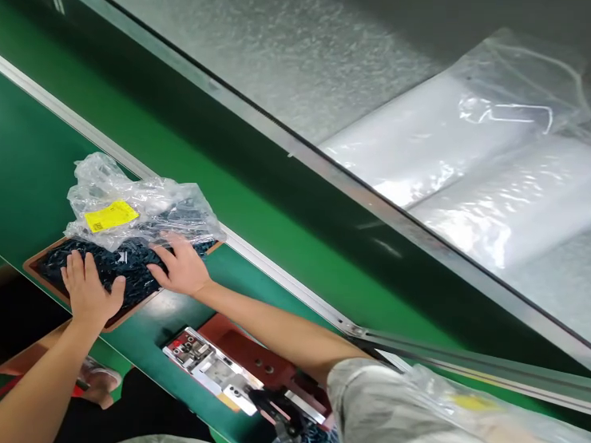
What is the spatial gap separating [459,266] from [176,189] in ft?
1.33

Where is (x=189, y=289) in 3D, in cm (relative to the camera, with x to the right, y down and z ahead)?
(-17.2, 16.3, 42.1)

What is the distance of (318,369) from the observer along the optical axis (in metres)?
0.37

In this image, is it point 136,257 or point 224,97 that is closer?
point 224,97

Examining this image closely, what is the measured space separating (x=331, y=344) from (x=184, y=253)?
26.7 centimetres

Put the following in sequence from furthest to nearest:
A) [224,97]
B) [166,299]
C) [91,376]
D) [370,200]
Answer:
[91,376], [166,299], [370,200], [224,97]

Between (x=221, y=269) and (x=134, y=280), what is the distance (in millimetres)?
238

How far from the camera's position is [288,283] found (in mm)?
675

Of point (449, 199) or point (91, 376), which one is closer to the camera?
point (449, 199)

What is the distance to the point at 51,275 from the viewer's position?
0.34 m

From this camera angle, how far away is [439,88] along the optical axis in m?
0.37

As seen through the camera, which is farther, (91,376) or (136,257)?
(91,376)

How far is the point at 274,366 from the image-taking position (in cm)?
39.2

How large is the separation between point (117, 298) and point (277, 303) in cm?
41.4

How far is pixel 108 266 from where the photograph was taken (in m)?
0.37

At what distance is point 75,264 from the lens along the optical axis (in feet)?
1.08

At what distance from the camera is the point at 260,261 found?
64.5cm

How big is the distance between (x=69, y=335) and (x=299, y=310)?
1.781 feet

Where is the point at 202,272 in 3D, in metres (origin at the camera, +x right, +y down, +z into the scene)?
(-0.156, 0.124, 0.445)

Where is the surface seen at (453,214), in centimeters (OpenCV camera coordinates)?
(15.3, -0.7, 38.8)

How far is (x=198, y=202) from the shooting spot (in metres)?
0.46

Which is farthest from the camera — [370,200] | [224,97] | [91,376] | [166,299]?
[91,376]

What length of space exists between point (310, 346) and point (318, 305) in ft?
1.11
